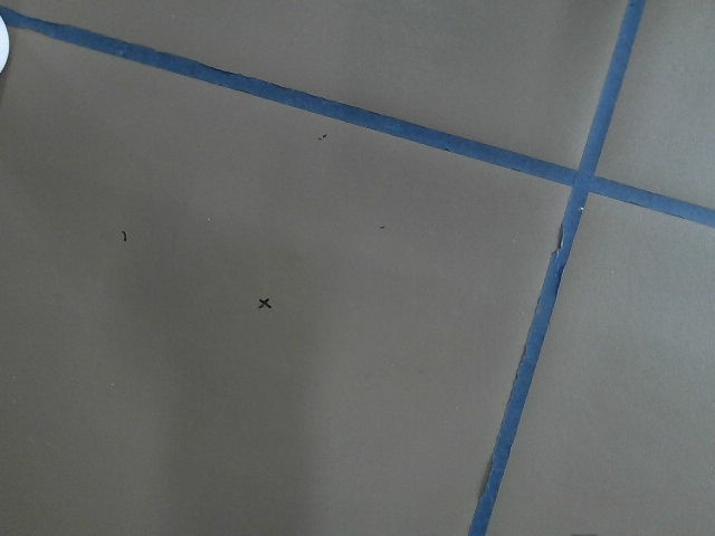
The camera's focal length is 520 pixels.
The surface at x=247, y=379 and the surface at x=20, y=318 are 142mm apart.
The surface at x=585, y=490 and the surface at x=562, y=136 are 220mm apart.
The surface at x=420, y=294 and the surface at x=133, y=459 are 203mm apart.
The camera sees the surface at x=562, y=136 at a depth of 313mm.
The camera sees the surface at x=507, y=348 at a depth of 318mm.
